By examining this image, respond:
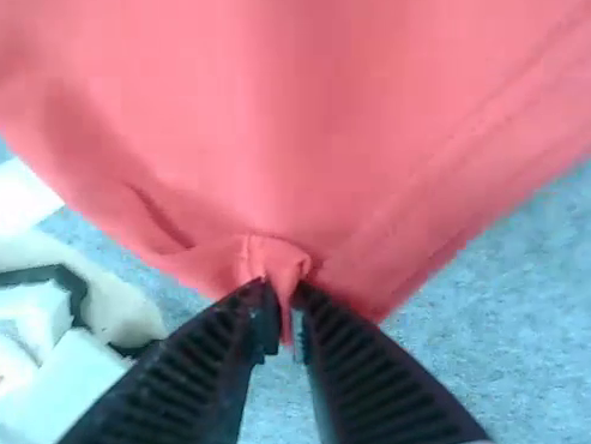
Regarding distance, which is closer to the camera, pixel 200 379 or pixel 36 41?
pixel 200 379

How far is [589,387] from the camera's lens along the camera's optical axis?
199 millimetres

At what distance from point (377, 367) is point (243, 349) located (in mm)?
29

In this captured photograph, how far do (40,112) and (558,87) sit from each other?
143 mm

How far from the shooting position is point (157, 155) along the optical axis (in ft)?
0.55

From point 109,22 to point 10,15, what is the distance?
3.0 centimetres

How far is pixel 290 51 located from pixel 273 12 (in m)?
0.01

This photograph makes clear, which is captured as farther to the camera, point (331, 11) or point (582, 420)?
point (582, 420)

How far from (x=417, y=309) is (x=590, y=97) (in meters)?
0.10

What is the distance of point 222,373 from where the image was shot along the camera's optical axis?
0.331 feet

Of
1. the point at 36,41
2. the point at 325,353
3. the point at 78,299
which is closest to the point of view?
the point at 325,353

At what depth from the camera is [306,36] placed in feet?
0.45

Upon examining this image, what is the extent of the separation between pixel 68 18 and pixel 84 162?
42 millimetres

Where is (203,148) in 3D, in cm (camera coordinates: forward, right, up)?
(16.1, -2.7, 2.2)

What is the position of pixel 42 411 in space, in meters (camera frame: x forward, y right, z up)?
(0.177, -0.081, -0.061)

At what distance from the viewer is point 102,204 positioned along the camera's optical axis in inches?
6.79

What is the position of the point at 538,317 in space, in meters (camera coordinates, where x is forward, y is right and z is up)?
(0.186, 0.083, -0.033)

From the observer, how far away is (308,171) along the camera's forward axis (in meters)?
0.16

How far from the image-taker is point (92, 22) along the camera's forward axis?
0.15m

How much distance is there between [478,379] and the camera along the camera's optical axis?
0.21 meters

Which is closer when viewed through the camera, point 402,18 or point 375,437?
point 375,437

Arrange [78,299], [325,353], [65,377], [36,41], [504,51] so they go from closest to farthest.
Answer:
[325,353] → [504,51] → [36,41] → [65,377] → [78,299]

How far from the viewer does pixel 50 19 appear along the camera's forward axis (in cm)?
15.4
